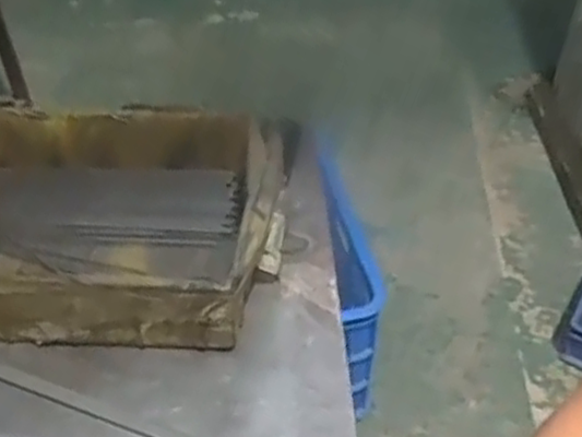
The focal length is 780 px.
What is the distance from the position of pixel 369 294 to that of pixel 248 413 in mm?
590

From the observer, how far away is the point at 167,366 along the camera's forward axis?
53.1 centimetres

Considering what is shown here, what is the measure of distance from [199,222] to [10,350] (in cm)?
18.1

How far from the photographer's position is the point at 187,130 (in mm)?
605

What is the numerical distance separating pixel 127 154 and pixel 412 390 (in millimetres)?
826

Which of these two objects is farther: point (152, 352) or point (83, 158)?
point (83, 158)

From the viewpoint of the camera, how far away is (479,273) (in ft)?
4.71

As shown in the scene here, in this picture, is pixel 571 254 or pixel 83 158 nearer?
pixel 83 158

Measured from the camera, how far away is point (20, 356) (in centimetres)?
52.6

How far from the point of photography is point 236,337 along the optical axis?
539 millimetres

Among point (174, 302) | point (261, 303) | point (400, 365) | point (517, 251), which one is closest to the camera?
point (174, 302)

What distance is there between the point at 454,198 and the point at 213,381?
3.700 feet

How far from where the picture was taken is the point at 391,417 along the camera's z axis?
1257 mm

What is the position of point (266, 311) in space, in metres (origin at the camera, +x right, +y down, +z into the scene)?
(-0.017, 0.067, 0.558)

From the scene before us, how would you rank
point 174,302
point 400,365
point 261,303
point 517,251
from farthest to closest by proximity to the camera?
1. point 517,251
2. point 400,365
3. point 261,303
4. point 174,302

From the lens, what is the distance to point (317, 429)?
19.69 inches

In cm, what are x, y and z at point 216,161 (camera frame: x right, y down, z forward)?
(-5.9, -4.5, 61.9)

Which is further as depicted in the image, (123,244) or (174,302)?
(123,244)

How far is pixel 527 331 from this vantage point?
1.36 metres

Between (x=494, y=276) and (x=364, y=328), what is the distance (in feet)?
1.44

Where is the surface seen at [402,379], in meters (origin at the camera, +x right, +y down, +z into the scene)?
(0.184, 0.267, 1.306)

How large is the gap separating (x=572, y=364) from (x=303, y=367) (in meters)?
0.90

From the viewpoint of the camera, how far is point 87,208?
61.8cm
